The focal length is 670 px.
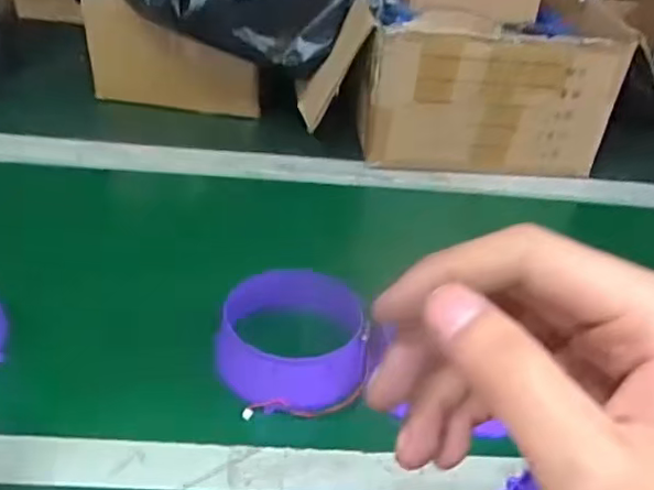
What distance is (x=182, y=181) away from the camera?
1.090 m

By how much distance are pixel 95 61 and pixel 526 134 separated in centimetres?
54.7

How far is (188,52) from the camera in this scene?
899 millimetres

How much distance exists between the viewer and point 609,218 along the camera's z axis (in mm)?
854

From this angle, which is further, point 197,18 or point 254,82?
point 254,82

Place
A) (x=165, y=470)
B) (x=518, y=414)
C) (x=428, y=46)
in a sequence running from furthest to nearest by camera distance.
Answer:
(x=428, y=46)
(x=165, y=470)
(x=518, y=414)

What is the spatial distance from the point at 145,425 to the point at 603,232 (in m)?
0.819

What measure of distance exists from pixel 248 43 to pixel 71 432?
747 mm

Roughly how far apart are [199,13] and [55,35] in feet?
1.210

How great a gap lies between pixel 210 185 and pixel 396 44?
18.20 inches

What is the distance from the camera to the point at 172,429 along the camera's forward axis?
117.1cm

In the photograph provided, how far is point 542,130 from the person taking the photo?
802 mm

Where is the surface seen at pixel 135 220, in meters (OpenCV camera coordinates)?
(-0.310, -0.037, 1.105)

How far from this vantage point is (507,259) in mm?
176

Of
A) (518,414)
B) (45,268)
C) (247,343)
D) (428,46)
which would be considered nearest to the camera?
(518,414)

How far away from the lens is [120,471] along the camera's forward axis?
0.455 metres

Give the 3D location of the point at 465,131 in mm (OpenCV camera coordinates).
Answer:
(162, -131, 794)

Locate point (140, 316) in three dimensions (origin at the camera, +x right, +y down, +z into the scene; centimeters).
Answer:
(-32.1, 12.5, 115.3)

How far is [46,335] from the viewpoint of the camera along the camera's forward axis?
1110 millimetres

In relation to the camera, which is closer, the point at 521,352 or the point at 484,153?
the point at 521,352

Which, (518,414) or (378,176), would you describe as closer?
(518,414)

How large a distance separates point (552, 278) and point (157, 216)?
3.266 feet

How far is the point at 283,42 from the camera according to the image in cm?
78.3
